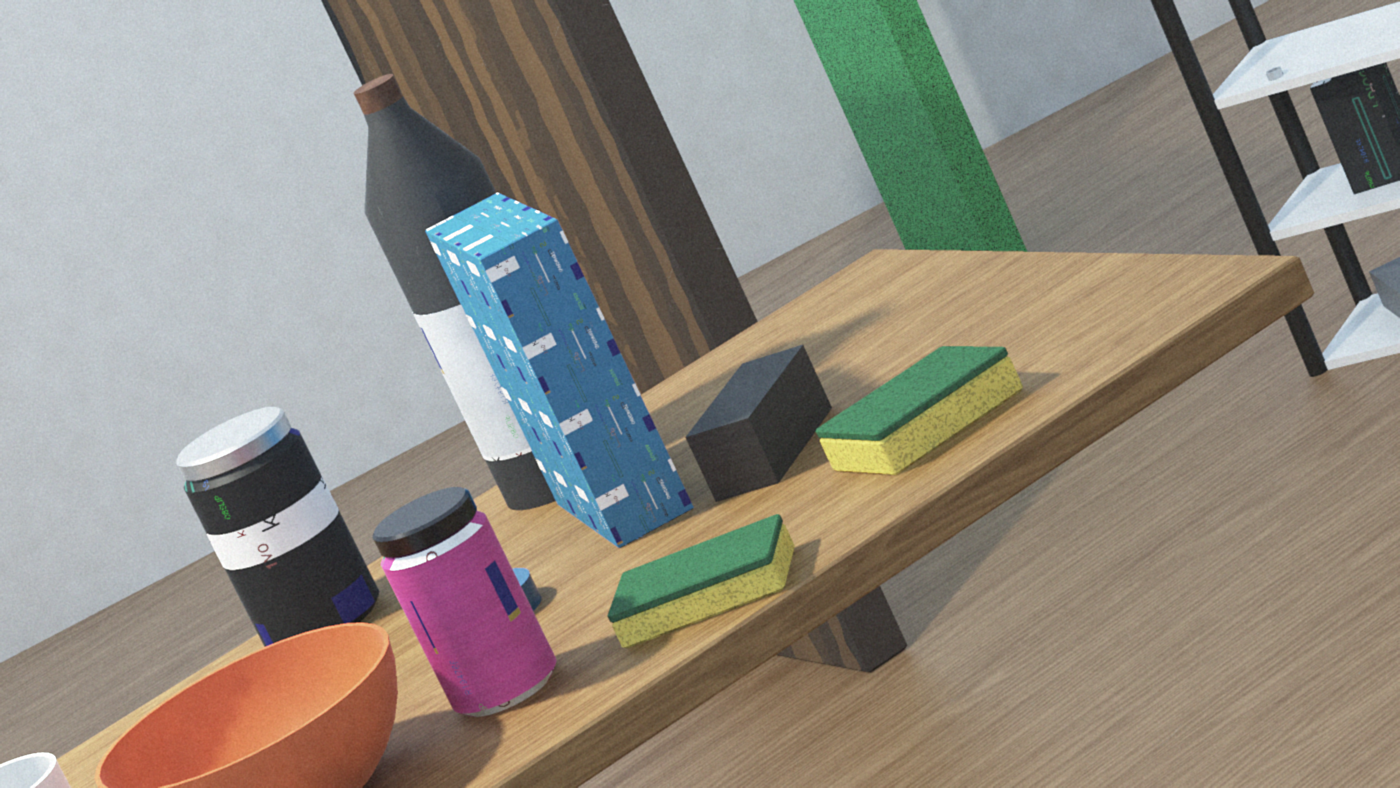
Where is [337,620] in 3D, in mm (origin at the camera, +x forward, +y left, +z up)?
(2773, 244, -153)

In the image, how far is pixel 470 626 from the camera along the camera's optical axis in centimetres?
247.3

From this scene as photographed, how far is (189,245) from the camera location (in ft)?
18.24

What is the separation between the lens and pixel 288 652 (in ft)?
8.37

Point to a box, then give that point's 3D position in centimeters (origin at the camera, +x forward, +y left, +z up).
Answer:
(560, 368), at (265.9, 9.0, 1.6)

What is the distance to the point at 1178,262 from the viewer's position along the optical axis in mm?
2738

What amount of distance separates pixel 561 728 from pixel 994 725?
58.83 inches

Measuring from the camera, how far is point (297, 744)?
2.38 m

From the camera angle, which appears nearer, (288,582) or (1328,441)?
(288,582)

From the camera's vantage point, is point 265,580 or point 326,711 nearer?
point 326,711

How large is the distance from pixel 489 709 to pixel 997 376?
397 mm

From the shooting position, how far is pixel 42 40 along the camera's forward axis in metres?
5.46

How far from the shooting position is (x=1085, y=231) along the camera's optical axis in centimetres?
524.2

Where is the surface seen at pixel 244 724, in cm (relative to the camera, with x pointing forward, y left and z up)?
(255.3, 28.2, -20.5)

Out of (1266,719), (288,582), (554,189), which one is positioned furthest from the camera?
(554,189)

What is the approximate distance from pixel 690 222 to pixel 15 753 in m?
1.56

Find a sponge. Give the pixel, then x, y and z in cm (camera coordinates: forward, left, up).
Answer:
(919,409), at (258.9, -13.8, -1.0)

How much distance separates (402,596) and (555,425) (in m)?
0.24

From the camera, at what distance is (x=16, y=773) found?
245.8 centimetres
